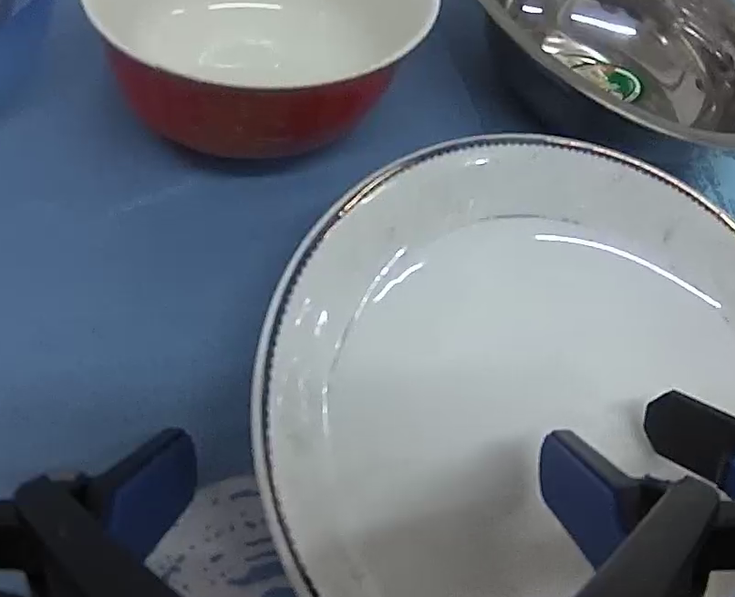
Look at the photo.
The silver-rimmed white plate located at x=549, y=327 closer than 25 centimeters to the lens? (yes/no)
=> Yes.
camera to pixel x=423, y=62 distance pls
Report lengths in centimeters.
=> 25.3 centimeters.
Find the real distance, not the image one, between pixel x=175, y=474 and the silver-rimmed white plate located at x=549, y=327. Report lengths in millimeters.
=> 111 millimeters.
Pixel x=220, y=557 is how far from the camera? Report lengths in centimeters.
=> 14.9 centimeters.
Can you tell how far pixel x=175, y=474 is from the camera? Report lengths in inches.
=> 5.0 inches.
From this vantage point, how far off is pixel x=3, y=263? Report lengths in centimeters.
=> 17.6 centimeters.
